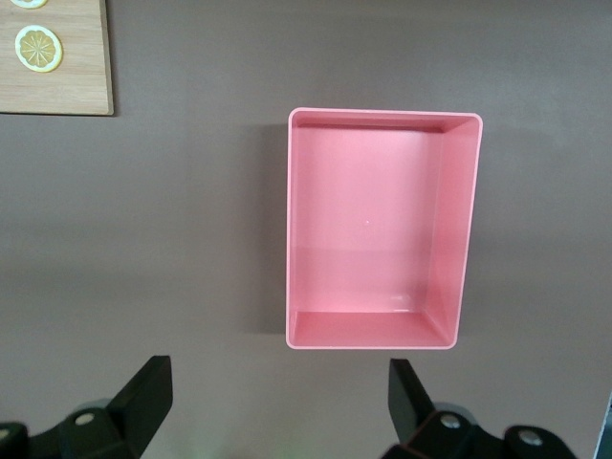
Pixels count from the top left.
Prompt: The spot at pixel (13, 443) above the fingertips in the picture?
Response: no

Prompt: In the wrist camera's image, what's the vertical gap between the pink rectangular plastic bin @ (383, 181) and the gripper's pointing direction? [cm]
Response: up 8.8 cm

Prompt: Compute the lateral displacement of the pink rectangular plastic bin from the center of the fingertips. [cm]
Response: right 13.0 cm

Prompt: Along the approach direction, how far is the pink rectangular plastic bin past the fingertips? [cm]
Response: 41.5 cm

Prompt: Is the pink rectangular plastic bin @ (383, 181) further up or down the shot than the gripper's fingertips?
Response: up

